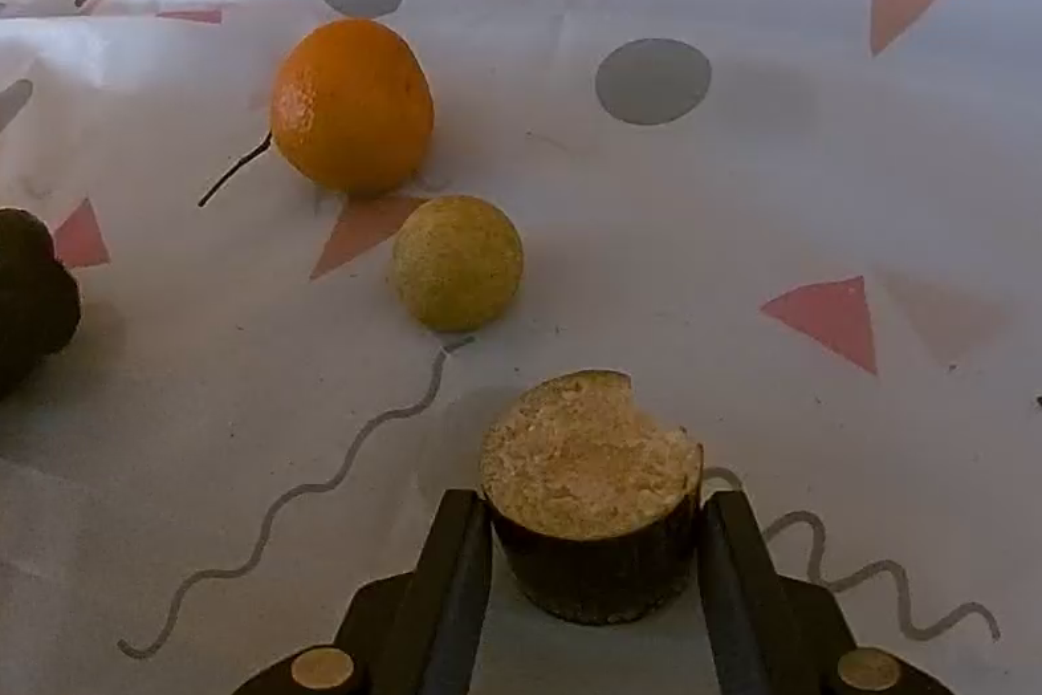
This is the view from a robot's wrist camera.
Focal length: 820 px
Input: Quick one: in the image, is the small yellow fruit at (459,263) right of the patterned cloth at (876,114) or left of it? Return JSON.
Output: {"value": "left"}
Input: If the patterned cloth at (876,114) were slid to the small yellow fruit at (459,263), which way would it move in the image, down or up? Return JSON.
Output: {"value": "down"}
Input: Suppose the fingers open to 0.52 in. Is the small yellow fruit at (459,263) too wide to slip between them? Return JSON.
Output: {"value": true}
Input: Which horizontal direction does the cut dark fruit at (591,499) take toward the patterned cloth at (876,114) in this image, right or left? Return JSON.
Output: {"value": "right"}
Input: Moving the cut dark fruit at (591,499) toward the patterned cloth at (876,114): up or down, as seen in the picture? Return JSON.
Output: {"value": "up"}
